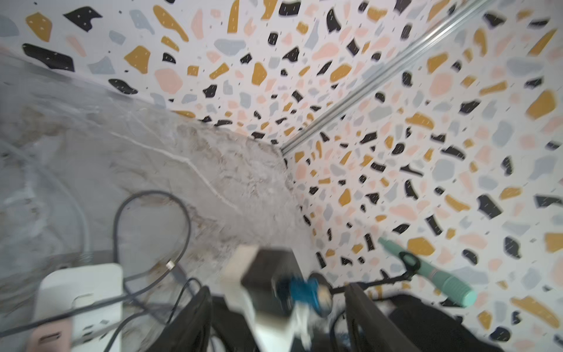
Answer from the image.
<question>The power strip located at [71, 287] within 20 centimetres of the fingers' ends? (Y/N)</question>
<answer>N</answer>
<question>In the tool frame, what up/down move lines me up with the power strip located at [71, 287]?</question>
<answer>down 12.0 centimetres</answer>
